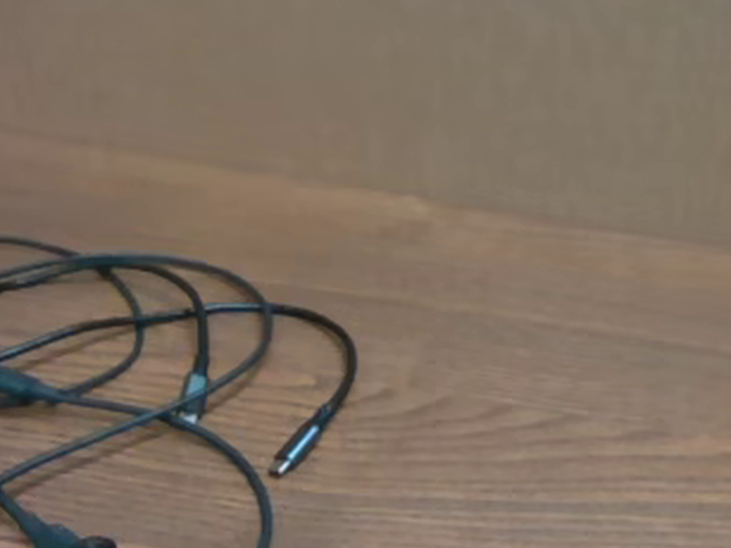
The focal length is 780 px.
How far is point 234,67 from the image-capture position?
61.8cm

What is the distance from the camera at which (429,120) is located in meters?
0.600

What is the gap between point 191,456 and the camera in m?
0.352

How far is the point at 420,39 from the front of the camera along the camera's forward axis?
577 millimetres

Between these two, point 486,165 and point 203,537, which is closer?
point 203,537

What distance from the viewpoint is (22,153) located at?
0.641m

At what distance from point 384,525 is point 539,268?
0.266m

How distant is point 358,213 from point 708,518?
13.64 inches

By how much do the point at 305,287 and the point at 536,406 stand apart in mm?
167

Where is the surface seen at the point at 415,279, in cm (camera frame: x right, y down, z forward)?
(3.4, 0.4, 50.7)

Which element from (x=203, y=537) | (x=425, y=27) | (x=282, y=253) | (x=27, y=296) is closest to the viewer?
(x=203, y=537)

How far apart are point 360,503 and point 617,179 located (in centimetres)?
36.7

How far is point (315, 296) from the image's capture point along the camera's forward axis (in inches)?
18.92

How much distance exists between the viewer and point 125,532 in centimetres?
31.3

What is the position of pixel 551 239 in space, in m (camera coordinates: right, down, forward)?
(0.142, -0.027, 0.580)

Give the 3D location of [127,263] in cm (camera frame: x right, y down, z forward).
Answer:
(-13.7, -0.6, 49.2)

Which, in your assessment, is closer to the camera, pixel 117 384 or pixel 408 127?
pixel 117 384

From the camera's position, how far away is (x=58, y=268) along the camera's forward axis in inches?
18.92

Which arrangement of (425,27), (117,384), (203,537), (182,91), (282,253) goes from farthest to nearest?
1. (182,91)
2. (425,27)
3. (282,253)
4. (117,384)
5. (203,537)

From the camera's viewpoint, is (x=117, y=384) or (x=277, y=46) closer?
(x=117, y=384)

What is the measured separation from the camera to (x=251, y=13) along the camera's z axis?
0.597 meters

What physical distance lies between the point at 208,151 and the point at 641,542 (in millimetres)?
464

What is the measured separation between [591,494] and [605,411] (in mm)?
68
